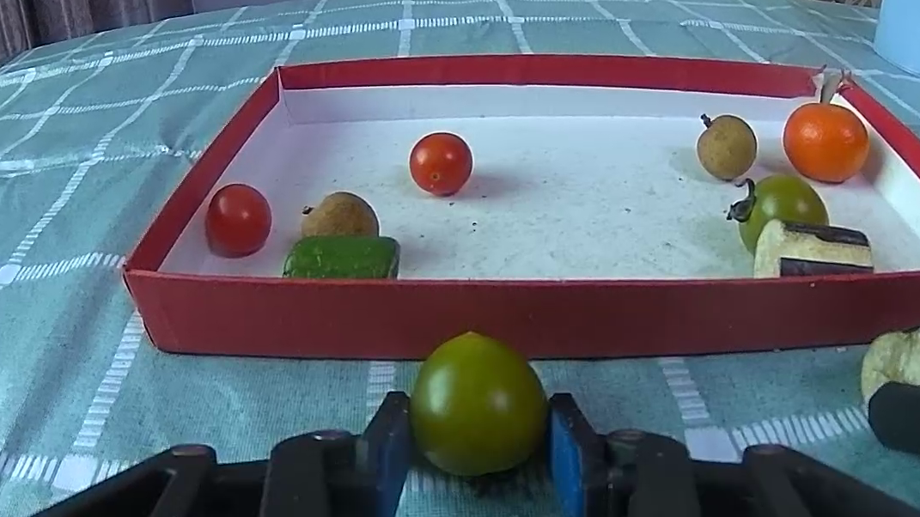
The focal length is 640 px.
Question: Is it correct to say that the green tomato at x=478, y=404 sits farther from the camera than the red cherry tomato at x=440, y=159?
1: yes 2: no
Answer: 2: no

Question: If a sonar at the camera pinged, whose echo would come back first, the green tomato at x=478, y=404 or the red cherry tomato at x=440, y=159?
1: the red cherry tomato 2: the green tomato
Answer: 2: the green tomato

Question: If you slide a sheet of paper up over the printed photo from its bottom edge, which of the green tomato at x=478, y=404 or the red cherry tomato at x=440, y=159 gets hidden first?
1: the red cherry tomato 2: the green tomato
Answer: 2: the green tomato

